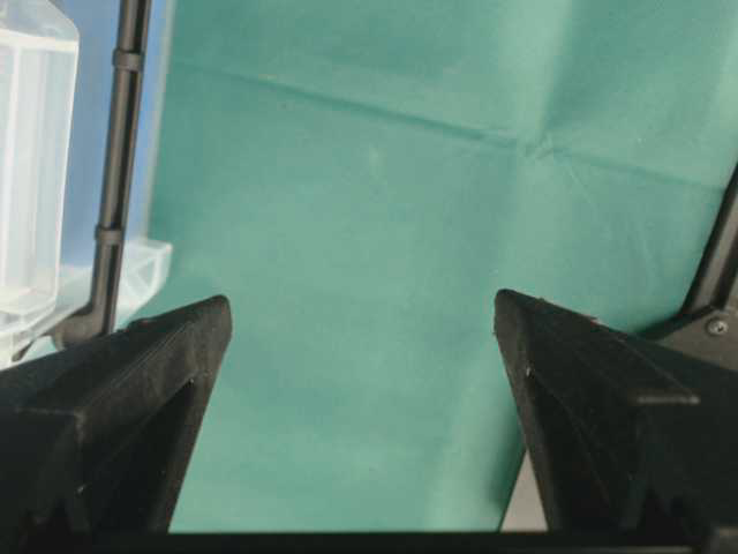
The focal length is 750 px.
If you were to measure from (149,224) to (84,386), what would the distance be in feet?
0.91

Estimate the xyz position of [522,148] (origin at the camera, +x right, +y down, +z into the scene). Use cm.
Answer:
(7.1, -6.2, 33.7)

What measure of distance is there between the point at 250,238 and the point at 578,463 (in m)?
0.26

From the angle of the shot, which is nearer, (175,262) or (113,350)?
(113,350)

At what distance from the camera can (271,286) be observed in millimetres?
369

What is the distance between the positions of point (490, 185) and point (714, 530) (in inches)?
10.85

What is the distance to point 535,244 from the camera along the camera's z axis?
349mm

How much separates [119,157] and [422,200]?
0.15 m

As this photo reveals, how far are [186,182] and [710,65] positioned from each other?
24.0cm

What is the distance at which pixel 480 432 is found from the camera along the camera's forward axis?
1.245 feet

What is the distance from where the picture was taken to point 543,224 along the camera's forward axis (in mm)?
346

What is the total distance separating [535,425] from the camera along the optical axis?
13.6 cm

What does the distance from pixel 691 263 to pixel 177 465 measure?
0.924 feet

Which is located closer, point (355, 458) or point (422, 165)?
point (422, 165)

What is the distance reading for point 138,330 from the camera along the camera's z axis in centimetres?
12.4

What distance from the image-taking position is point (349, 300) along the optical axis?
36.7 centimetres

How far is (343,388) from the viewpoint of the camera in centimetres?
38.1

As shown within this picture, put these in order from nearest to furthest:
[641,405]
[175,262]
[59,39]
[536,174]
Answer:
[641,405] < [59,39] < [536,174] < [175,262]

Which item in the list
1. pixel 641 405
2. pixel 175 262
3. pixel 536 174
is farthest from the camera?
pixel 175 262

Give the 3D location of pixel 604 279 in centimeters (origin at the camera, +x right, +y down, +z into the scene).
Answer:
(11.2, -0.3, 35.0)

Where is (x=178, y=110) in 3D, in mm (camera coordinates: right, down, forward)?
(-87, -82, 349)

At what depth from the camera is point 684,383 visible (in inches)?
3.83
